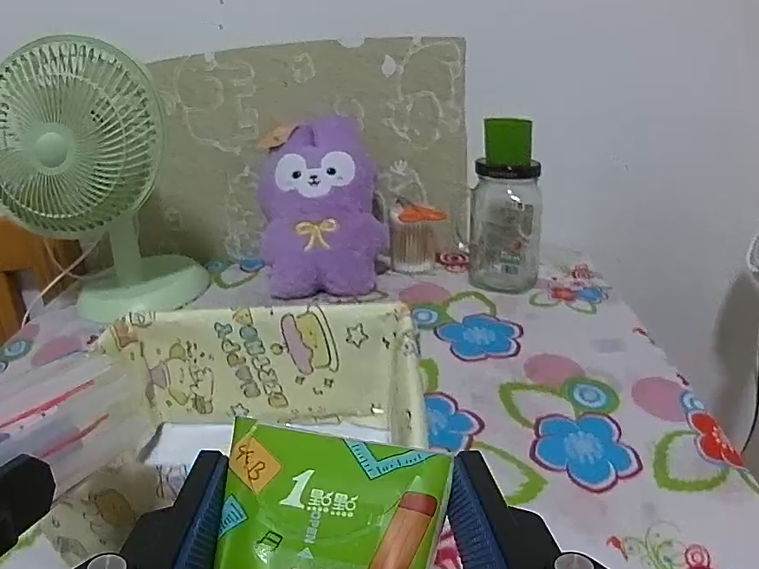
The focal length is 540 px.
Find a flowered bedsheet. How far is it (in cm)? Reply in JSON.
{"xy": [591, 433], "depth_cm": 34.8}
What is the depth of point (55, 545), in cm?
24.1
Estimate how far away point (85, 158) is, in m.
0.45
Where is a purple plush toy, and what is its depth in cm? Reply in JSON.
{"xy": [321, 242], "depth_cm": 56.4}
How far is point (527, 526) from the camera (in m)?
0.09
